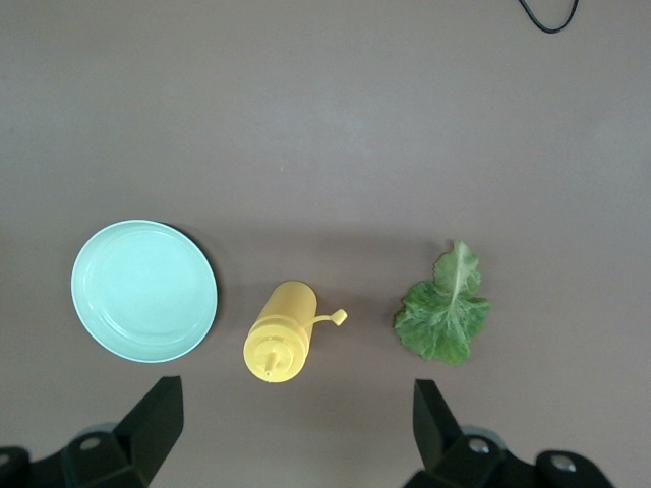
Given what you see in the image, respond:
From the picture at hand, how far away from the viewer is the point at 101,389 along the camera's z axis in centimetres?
57.8

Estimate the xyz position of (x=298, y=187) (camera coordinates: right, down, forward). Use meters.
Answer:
(-0.039, -0.076, 0.516)

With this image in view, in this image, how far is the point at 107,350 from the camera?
567 mm

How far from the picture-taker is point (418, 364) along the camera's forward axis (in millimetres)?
556

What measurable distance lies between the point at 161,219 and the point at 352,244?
260 mm

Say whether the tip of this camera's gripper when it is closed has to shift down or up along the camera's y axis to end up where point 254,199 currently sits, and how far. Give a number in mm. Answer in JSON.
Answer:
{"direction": "up", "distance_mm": 120}

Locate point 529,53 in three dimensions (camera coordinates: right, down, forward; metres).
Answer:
(0.247, -0.236, 0.479)

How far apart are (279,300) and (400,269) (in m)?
0.175

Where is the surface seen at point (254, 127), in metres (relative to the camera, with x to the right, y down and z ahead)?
(-0.094, -0.152, 0.505)

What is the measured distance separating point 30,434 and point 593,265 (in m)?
0.854

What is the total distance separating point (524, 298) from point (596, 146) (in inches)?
8.43

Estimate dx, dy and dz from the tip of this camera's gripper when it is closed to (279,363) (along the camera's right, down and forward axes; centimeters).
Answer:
(-3.4, 4.9, 19.8)

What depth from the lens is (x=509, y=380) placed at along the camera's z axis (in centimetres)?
55.5

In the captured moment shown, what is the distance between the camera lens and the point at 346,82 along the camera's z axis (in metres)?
0.492

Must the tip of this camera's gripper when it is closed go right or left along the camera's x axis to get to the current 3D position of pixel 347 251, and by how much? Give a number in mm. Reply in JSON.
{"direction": "right", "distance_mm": 37}

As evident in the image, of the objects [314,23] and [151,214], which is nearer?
[314,23]

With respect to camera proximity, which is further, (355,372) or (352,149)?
(355,372)

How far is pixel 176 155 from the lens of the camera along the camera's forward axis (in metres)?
0.515

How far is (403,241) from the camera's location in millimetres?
525

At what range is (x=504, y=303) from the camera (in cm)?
53.6

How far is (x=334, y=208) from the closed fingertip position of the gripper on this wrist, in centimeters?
37.3

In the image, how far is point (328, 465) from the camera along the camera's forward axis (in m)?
0.588

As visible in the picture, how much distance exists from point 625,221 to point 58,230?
2.496ft

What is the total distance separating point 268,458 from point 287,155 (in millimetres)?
446

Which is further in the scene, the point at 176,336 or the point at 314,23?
the point at 176,336
